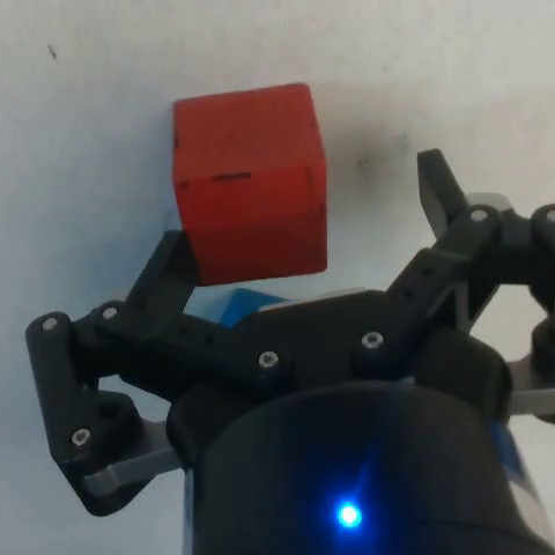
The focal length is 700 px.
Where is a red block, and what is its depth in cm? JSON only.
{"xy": [251, 183], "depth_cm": 21.3}
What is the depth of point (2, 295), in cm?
32.8
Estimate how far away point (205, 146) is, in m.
0.23
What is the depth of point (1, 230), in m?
0.30
